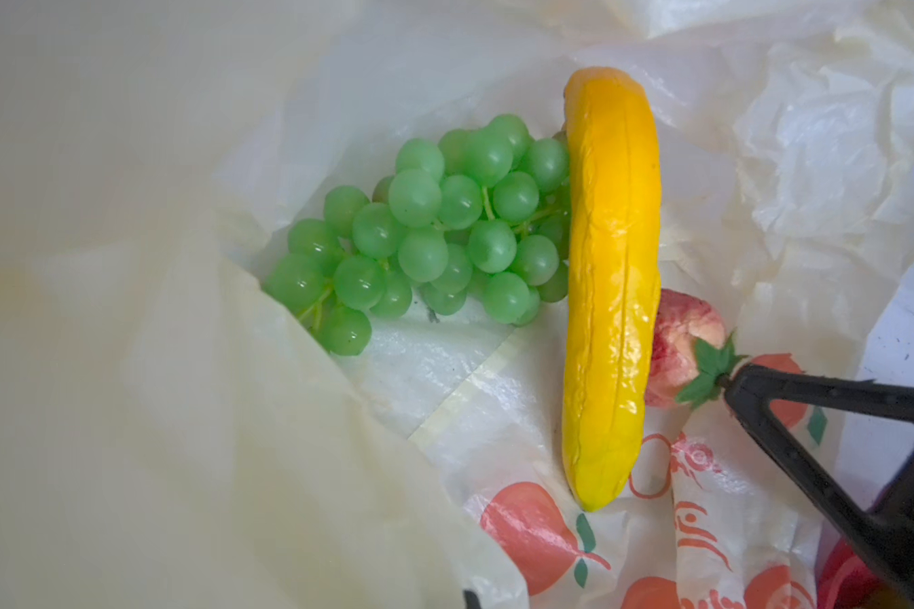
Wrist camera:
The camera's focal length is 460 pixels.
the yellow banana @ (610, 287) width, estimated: 1.4 in
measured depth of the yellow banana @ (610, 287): 6.6 in
